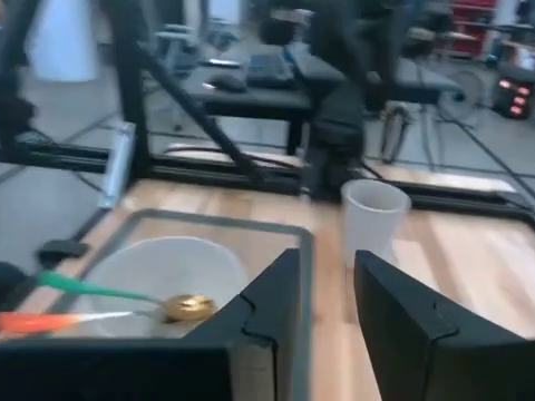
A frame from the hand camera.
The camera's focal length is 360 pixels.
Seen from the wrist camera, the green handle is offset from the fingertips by 23.5 centimeters left.
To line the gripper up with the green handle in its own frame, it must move 12.6 centimeters down.
